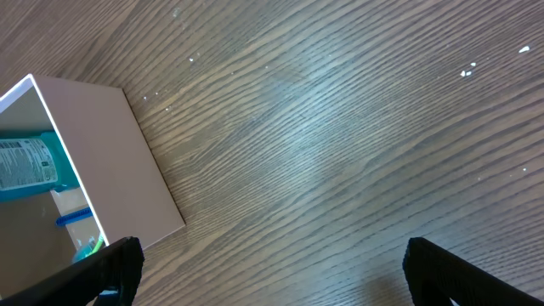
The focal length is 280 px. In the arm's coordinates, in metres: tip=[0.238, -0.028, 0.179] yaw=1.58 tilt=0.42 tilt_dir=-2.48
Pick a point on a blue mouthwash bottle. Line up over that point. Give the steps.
Blue mouthwash bottle: at (36, 172)
Where the gripper would land: (320, 169)
Offset right in the picture ≈ -0.305 m
Offset up in the picture ≈ -0.009 m
Picture right, in the arm's axes = (cos(yaw), sin(yaw)) = (cos(1.58), sin(1.58)) = (-0.009, 1.000)
Picture up, in the arm's axes = (-sin(yaw), cos(yaw)) = (-1.000, -0.009)
Move = offset right × picture right + offset up × picture up = -0.305 × (-0.009, 1.000) + (-0.009) × (-1.000, -0.009) = (0.012, -0.305) m
New position = tip + move = (0.238, -0.028) + (0.012, -0.305) = (0.250, -0.333) m
Distance to move = √(0.012² + (-0.305)²) = 0.305 m
Lined up to begin with (within 0.02 m)? 0.305 ≥ 0.02, so no
